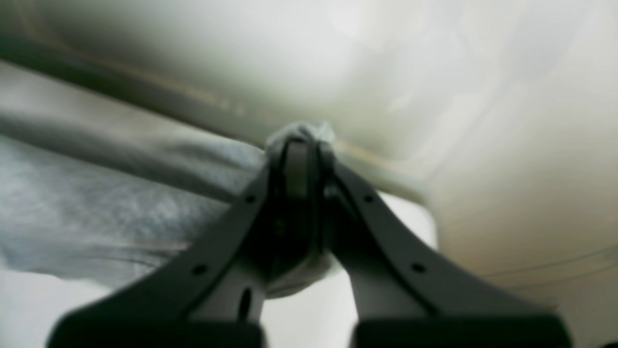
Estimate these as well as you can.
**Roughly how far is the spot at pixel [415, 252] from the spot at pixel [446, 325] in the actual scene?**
Somewhere around 26 millimeters.

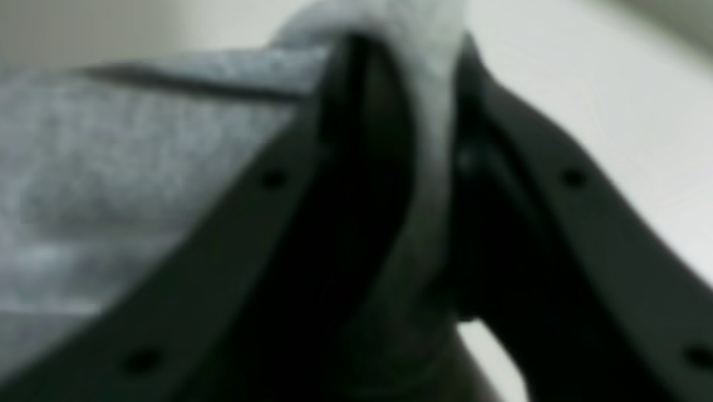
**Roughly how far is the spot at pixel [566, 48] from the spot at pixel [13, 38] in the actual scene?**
Somewhere around 345 millimeters.

